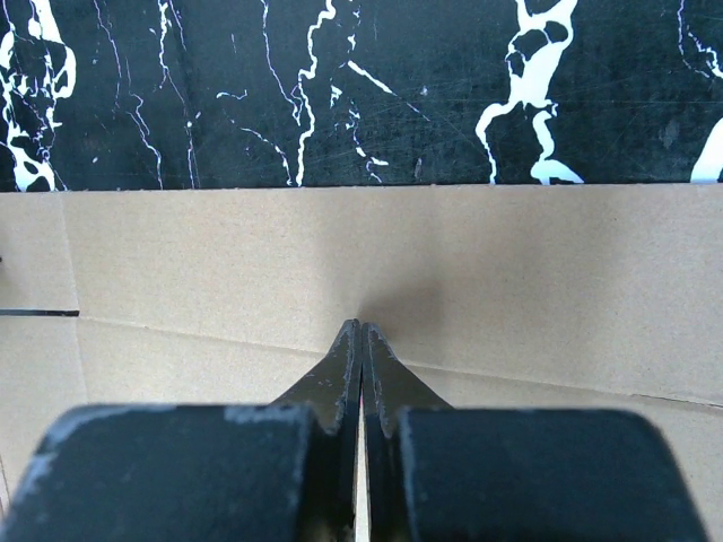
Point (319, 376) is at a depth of 9.6 centimeters.
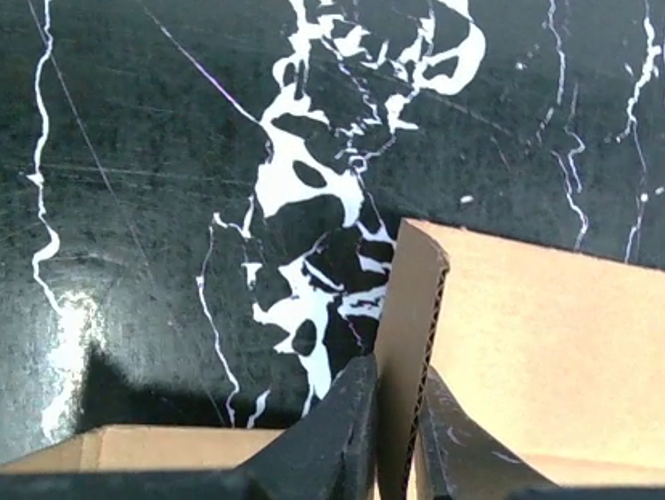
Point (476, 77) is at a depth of 16.9 centimeters.
